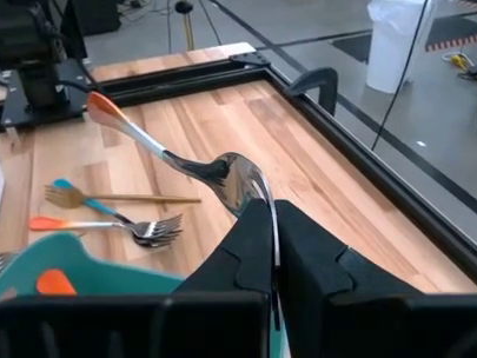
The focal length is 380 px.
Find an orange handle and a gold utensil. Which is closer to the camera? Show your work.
Orange handle: pixel (52, 283), depth ≈ 28.2 cm
Gold utensil: pixel (68, 198), depth ≈ 44.6 cm
Comparison: 28.2 < 44.6
Closer to the camera: orange handle
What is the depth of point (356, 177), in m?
0.472
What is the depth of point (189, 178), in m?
0.474
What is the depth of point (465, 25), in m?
3.301
